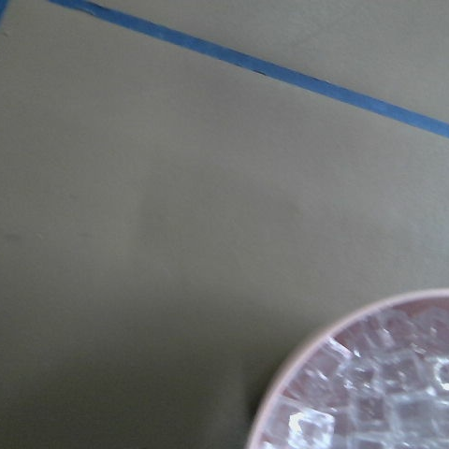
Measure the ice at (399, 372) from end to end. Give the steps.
Real size ~ 2.5 cm
Endpoints: (380, 377), (422, 367)
Size in pixels = sqrt((422 - 380)**2 + (377 - 367)**2) = 43 px
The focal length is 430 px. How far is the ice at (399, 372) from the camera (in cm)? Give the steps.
Depth = focal length * real size / size in pixels = 430 * 2.5 / 43 = 25.0 cm
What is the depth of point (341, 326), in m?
0.214
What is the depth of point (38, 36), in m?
0.309
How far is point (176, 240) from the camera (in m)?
0.305
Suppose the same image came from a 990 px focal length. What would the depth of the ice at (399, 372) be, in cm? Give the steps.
Depth = focal length * real size / size in pixels = 990 * 2.5 / 43 = 57.6 cm
